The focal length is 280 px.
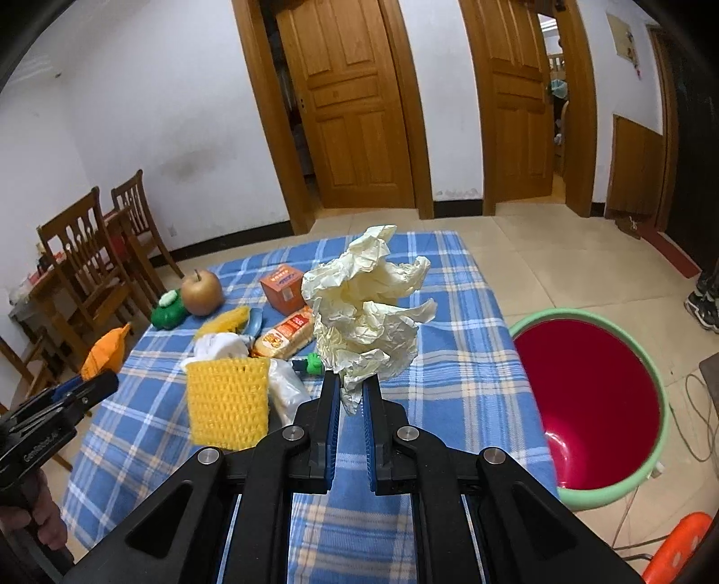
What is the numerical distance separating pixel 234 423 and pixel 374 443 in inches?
6.37

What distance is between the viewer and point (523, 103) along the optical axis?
52.97 inches

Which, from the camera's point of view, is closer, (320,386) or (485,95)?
(320,386)

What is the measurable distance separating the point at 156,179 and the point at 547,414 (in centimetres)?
260.9

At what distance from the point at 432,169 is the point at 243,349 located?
66.20 inches

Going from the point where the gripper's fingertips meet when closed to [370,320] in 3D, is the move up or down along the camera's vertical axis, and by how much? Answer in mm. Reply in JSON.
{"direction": "up", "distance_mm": 32}

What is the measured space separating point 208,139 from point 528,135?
7.746ft

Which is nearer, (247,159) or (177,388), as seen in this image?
(177,388)

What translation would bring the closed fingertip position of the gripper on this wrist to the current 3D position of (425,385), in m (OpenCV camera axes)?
(0.064, 0.034, 0.109)

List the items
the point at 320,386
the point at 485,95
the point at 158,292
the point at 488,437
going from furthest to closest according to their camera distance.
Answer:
the point at 158,292
the point at 485,95
the point at 320,386
the point at 488,437

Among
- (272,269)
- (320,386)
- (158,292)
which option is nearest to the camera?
(320,386)

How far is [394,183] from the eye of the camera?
1868mm

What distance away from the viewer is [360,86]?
1445 millimetres

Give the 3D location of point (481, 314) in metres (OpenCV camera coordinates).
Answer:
(0.144, 0.008, 0.290)

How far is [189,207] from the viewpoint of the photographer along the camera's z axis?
6.003ft

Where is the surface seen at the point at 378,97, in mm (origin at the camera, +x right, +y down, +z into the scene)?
(171, -1397, 1460)

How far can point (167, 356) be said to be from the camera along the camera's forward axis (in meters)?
0.335

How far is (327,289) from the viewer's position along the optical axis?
0.348 ft

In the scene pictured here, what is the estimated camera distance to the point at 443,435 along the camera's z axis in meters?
0.197

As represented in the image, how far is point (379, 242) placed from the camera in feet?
0.364

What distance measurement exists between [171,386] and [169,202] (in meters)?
2.188

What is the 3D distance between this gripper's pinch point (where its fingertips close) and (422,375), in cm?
13.6

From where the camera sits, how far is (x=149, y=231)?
160.5 centimetres

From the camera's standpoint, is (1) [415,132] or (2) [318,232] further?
(2) [318,232]

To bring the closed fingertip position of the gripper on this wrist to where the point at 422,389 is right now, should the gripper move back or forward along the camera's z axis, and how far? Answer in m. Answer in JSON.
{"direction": "forward", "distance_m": 0.107}

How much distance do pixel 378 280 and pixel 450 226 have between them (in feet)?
5.646

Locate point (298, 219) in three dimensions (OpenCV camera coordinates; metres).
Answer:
(-0.385, -0.626, 1.882)
